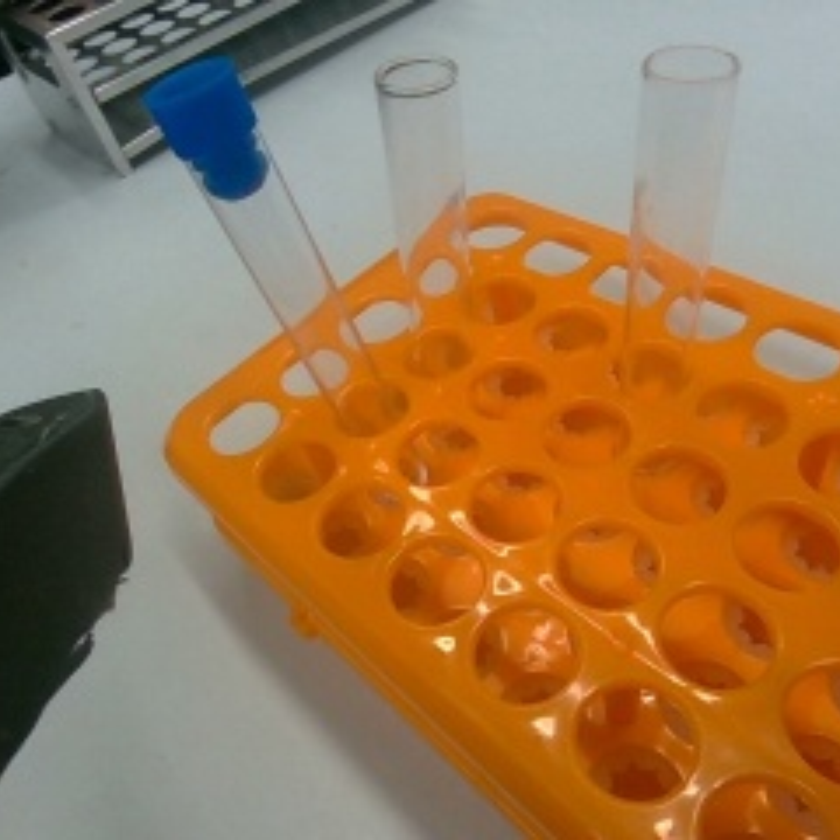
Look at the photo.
Query: To turn away from the tube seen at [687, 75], should the wrist camera pan right or left?
1. right
2. left
Result: 2.
Query: Suppose the picture is shown in a mirror. Does the tube then appear on the right?
1. yes
2. no
Result: 2.
